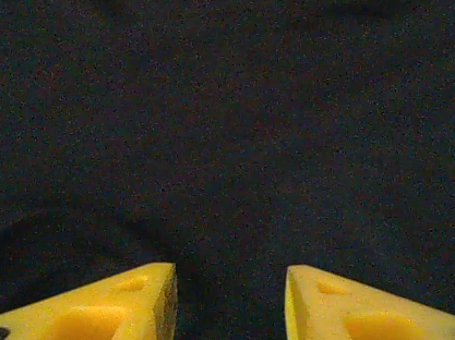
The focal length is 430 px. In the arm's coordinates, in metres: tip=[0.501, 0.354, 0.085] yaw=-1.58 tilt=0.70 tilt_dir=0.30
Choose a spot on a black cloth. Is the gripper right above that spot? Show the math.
Black cloth: pixel (139, 67)
Spot straight below the gripper: (274, 259)
Offset right in the picture ≈ -0.053 m
Offset up in the picture ≈ 0.075 m
Picture right, in the arm's axes = (cos(yaw), sin(yaw)) = (cos(-1.58), sin(-1.58)) = (-0.009, -1.000)
Picture up, in the arm's axes = (-sin(yaw), cos(yaw)) = (1.000, -0.009)
Move = offset right * picture right + offset up * picture up = -0.053 * (-0.009, -1.000) + 0.075 * (1.000, -0.009) = (0.075, 0.052) m
Target = tip + move = (0.501, 0.354) + (0.075, 0.052) = (0.576, 0.406) m
Distance to move = sqrt(0.075^2 + 0.052^2) = 0.091 m
Lined up (within 0.02 m)? 0.091 >= 0.02, so no
